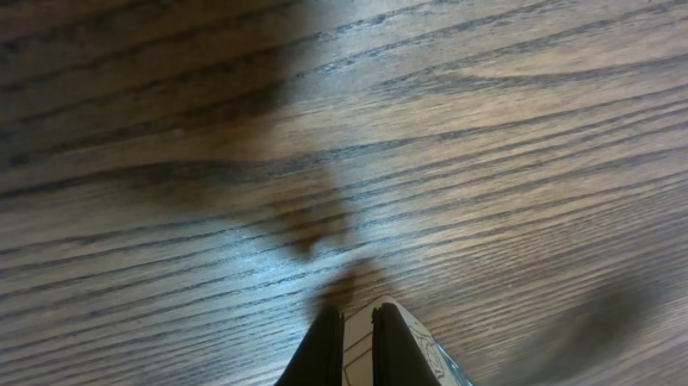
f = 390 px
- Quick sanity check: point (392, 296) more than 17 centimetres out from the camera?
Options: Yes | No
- No
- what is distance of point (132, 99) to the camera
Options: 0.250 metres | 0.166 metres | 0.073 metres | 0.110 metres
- 0.073 metres
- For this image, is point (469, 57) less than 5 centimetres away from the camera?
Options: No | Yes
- No
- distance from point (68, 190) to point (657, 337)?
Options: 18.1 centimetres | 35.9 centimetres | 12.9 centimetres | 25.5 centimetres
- 25.5 centimetres
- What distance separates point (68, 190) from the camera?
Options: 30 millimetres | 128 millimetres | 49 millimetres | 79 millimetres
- 79 millimetres
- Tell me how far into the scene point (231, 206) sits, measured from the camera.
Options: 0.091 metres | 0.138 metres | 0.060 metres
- 0.091 metres
